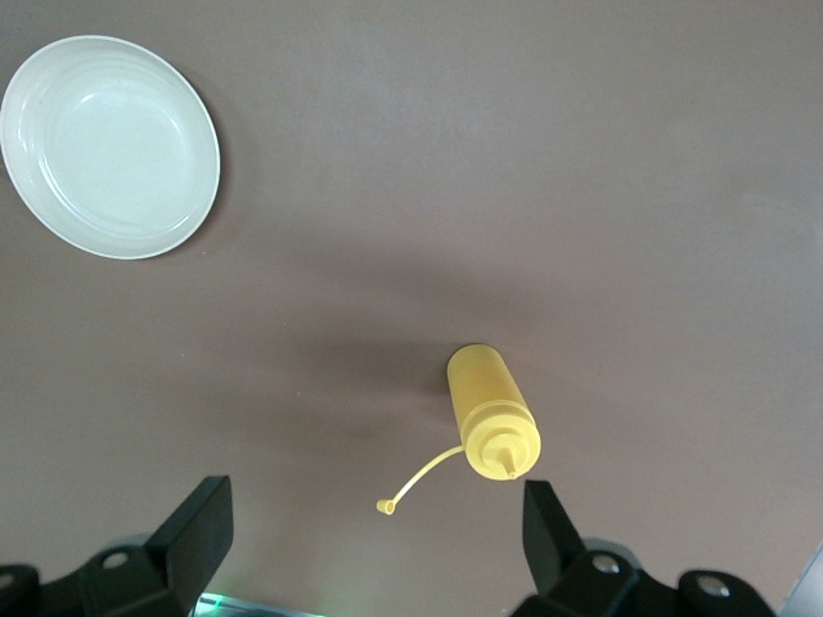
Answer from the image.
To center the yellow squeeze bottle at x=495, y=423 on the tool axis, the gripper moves 7.7 cm to the right and 5.6 cm down.
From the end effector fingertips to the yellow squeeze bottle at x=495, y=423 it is 24.5 cm.
